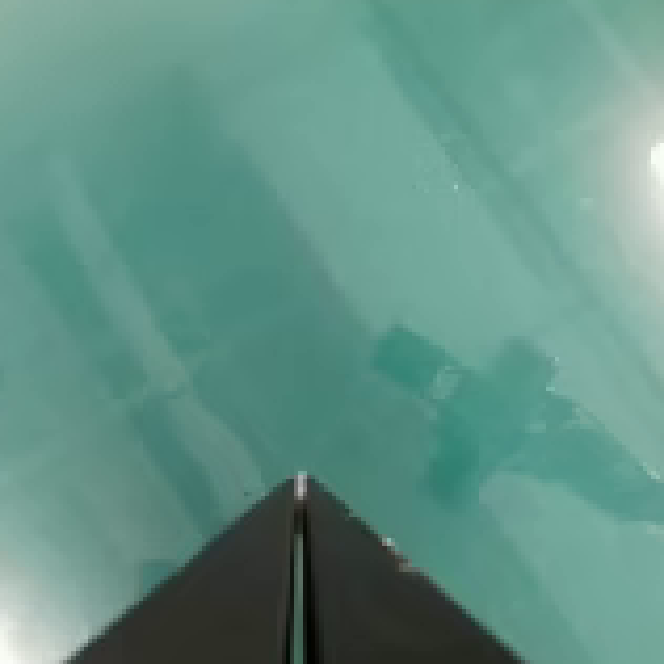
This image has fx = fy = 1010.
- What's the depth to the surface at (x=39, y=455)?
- About 43 centimetres.
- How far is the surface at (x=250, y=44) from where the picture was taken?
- About 50 centimetres.
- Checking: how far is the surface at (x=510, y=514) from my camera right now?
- About 44 centimetres.
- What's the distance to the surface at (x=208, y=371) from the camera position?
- About 45 centimetres.
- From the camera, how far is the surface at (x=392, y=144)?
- About 49 centimetres.
